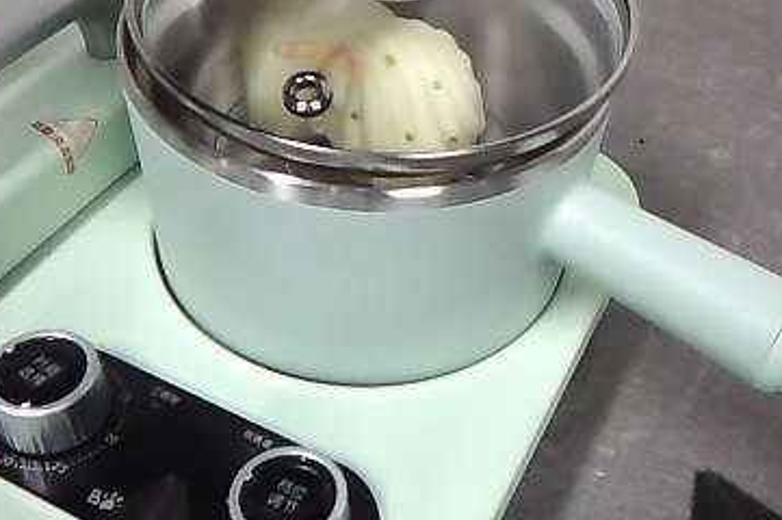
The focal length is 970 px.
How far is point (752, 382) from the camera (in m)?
0.27
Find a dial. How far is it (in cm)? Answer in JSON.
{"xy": [46, 391], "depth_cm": 28.4}
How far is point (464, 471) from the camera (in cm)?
30.0
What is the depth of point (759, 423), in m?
0.39
